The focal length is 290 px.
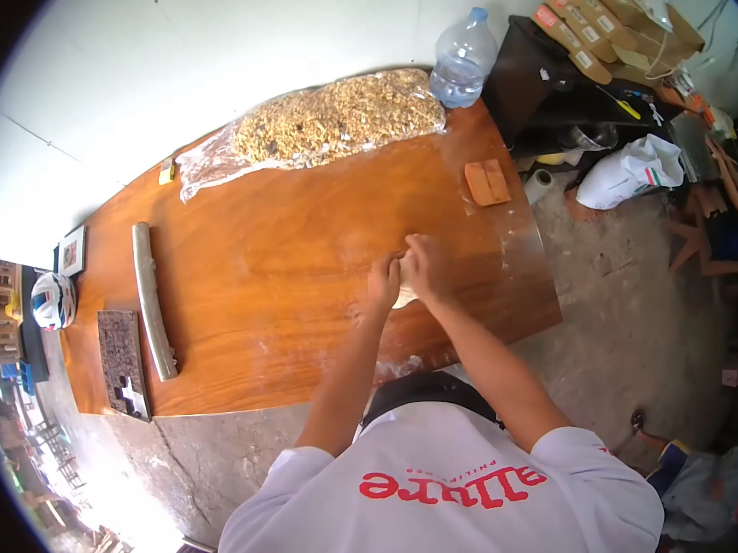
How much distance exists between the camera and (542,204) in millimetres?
1454

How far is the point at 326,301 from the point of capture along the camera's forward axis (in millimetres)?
727

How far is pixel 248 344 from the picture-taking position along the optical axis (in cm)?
72.5

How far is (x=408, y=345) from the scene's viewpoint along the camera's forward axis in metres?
0.709

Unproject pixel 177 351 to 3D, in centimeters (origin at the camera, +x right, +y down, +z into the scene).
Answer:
(-61.5, 23.6, 73.0)

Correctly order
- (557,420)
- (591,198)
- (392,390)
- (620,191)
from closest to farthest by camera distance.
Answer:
(557,420), (392,390), (620,191), (591,198)

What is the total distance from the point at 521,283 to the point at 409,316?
0.317 m

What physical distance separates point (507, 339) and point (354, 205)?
0.551m

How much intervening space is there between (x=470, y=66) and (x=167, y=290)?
1.142m

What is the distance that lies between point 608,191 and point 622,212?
1.586ft

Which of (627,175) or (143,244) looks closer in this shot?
(143,244)

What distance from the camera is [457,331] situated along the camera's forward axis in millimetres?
476

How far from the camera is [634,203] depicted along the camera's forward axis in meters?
1.361

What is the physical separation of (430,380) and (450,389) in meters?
0.056

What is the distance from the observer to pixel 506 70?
2.188ft

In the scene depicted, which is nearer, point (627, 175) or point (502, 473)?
point (502, 473)

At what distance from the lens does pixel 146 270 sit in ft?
2.297

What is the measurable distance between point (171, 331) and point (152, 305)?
0.103 metres

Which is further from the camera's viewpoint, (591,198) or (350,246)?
(591,198)

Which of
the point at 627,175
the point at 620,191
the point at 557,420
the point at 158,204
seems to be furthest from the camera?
the point at 620,191

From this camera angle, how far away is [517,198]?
70.7 centimetres

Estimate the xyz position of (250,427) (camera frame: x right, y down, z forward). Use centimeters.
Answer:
(-75.6, 92.9, 147.4)

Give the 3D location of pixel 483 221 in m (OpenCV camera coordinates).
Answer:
(0.309, -0.149, 0.714)
